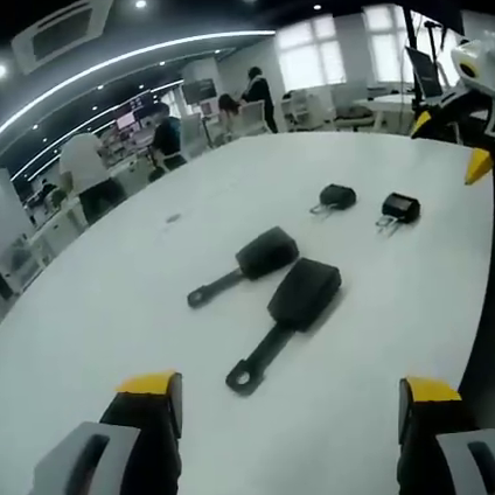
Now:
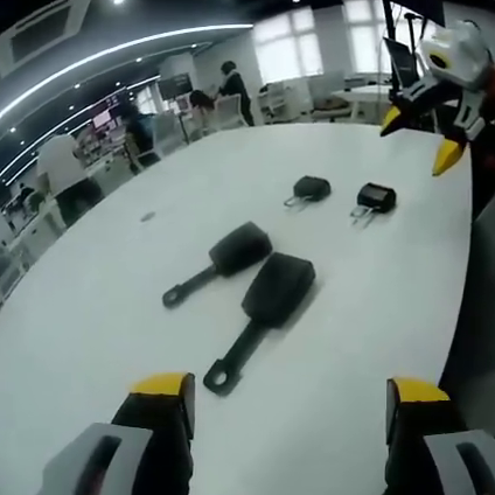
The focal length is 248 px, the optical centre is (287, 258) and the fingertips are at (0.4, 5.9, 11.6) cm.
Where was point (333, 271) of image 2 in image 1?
[359, 278]
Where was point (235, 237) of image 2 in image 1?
[262, 241]
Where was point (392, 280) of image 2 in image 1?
[416, 288]
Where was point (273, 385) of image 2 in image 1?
[296, 387]
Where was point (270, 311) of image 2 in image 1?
[295, 314]
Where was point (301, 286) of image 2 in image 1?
[327, 291]
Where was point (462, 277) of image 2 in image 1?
[484, 286]
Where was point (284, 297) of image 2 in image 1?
[310, 302]
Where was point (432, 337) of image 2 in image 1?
[452, 345]
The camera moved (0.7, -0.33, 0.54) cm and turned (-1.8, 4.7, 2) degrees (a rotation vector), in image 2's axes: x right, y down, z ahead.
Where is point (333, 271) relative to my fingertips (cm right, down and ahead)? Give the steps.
In image 1: (359, 278)
Lens distortion: small
With the camera's turn undone = (359, 278) rotated by (1.8, -4.7, -2) degrees = (338, 268)
Shift in x = 338 - 333 = 5 px, too small to triangulate
Depth by eye ≈ 27.5 cm
Right of the camera = (x - centre x) · depth / focal length = (333 - 287) · 27.5 / 248 = 5.1 cm
Down from the camera = (y - centre y) · depth / focal length = (271 - 258) · 27.5 / 248 = 1.4 cm
Offset = (right, down, depth) - fingertips = (5.1, 1.4, 27.5) - (0.4, 5.9, 11.6) = (4.7, -4.5, 15.9) cm
If I closed now, would that point be between the fingertips? no
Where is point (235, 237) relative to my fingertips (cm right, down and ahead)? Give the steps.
In image 1: (262, 241)
Lens distortion: small
With the camera's turn undone = (262, 241) rotated by (1.8, -4.7, -2) degrees = (240, 234)
Shift in x = 240 - 235 = 5 px, too small to triangulate
Depth by eye ≈ 31.1 cm
Right of the camera ≈ -6.7 cm
Down from the camera ≈ -2.6 cm
Offset = (right, down, depth) - fingertips = (-6.7, -2.6, 31.1) - (0.4, 5.9, 11.6) = (-7.1, -8.5, 19.5) cm
If I closed now, would that point be between the fingertips? no
